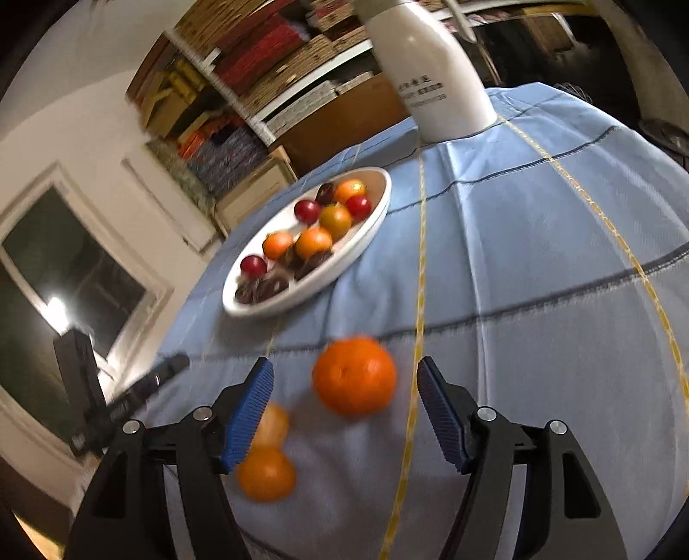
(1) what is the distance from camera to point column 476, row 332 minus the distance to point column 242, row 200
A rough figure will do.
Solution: -1239 millimeters.
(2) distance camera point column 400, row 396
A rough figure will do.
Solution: 144 millimeters.
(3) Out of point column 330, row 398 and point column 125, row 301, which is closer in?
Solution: Point column 330, row 398.
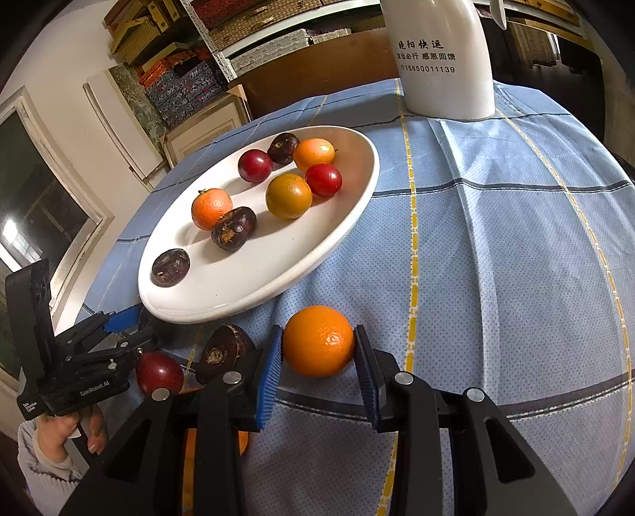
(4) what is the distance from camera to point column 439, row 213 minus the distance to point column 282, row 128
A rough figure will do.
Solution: -247 millimeters.
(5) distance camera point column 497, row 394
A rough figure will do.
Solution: 84 millimeters.
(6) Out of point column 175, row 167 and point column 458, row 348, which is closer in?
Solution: Point column 458, row 348.
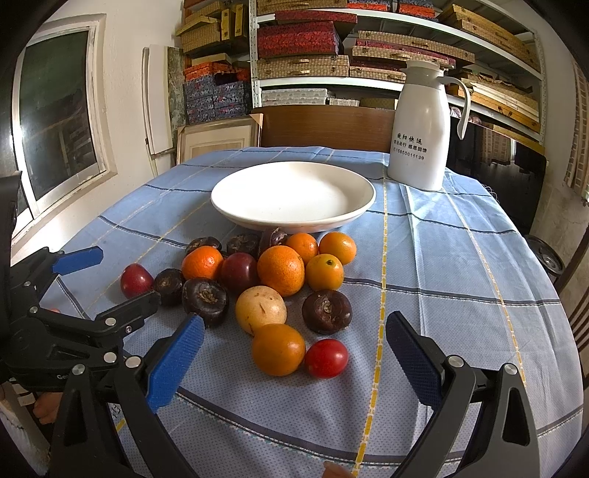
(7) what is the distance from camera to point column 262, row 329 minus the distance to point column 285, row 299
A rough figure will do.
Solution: -59 millimeters.
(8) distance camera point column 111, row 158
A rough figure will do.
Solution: 949 millimeters.
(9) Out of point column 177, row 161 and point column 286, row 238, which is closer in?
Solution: Point column 286, row 238.
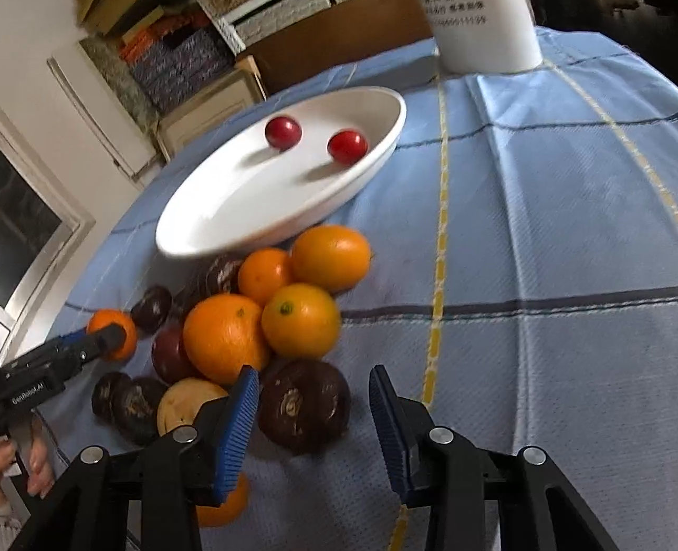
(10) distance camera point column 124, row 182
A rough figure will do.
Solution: 1251 millimeters.
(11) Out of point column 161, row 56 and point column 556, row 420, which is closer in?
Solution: Point column 556, row 420.
